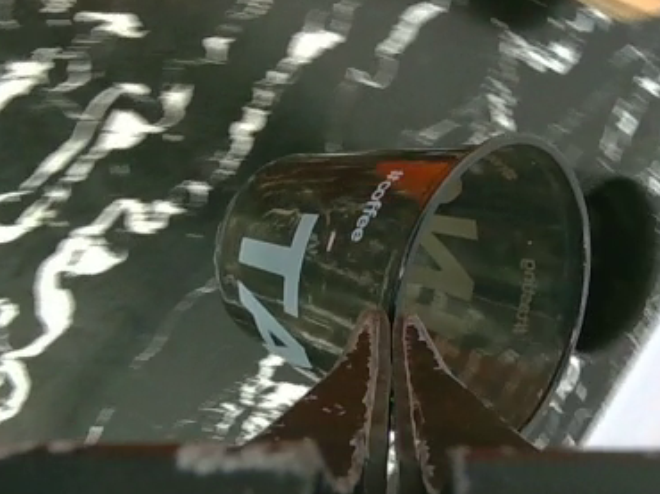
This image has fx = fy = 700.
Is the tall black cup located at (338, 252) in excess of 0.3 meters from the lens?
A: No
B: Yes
A

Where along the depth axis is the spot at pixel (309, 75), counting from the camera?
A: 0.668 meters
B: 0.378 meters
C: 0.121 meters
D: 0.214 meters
B

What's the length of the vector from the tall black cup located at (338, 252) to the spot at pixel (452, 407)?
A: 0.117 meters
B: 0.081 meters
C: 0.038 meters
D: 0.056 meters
B

